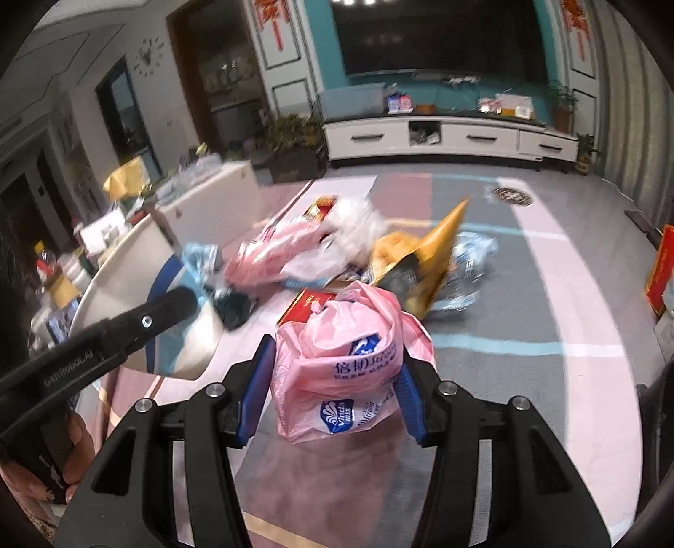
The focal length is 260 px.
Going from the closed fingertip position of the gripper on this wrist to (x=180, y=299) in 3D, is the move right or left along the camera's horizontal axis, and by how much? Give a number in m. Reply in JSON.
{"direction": "left", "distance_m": 0.085}

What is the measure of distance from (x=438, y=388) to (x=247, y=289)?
0.26 meters

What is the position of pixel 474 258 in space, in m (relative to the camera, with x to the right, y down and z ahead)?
(0.153, -0.017, 0.253)

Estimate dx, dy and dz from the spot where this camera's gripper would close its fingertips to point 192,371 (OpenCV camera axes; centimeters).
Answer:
(-9.0, 2.5, 0.9)

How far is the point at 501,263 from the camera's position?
28.2 cm

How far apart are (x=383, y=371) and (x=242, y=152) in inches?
139.45

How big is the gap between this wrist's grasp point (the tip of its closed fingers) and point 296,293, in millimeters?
191

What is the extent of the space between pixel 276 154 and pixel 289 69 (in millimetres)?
782

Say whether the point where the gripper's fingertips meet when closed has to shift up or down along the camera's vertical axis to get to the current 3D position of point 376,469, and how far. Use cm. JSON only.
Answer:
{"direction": "down", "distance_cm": 10.9}

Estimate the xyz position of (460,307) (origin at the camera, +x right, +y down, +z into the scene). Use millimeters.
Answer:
(117, 31, 220)

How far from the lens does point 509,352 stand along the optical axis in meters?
0.20

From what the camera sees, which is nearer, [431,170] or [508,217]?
[508,217]

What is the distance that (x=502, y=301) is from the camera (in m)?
0.24

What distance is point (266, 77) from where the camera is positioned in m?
1.69

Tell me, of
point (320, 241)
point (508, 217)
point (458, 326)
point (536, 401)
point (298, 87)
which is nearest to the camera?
point (536, 401)

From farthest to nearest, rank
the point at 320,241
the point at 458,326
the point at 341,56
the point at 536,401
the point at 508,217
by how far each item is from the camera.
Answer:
1. the point at 341,56
2. the point at 508,217
3. the point at 320,241
4. the point at 458,326
5. the point at 536,401

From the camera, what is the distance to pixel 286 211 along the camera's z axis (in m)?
0.50

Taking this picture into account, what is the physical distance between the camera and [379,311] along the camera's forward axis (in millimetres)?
100

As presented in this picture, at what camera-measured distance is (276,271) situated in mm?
297

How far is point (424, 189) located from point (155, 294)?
0.47 meters

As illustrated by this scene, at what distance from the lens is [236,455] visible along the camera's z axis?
0.17 m

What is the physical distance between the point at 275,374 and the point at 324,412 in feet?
0.08

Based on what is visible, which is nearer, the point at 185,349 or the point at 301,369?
the point at 301,369

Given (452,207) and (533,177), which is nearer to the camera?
(452,207)

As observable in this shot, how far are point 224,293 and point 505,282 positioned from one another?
1.061 feet

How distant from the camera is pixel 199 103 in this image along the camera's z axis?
2.08m

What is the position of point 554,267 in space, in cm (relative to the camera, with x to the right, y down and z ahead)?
(29.4, -0.9, 25.4)
